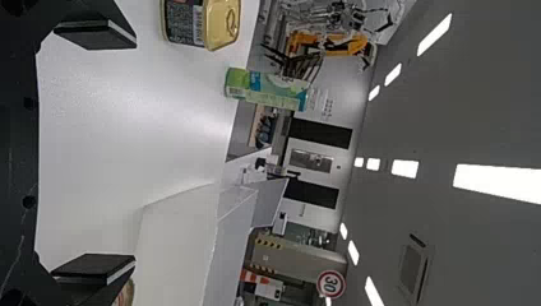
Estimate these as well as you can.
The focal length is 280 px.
Looking at this photo, is the surface at (142, 207) farther from the camera than the surface at (516, 199)?

No

Does the camera see the gold-topped can at (220, 23) from a shorter distance than the surface at (422, 182)?

Yes

ok so the surface at (361, 281) and the surface at (72, 112), which one is further away from the camera in this shot

The surface at (361, 281)

